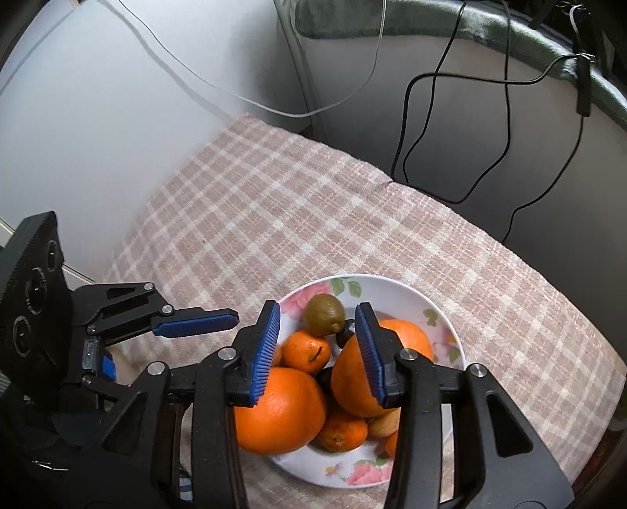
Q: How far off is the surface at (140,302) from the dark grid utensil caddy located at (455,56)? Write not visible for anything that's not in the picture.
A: not visible
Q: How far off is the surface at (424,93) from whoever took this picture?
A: around 26.4 centimeters
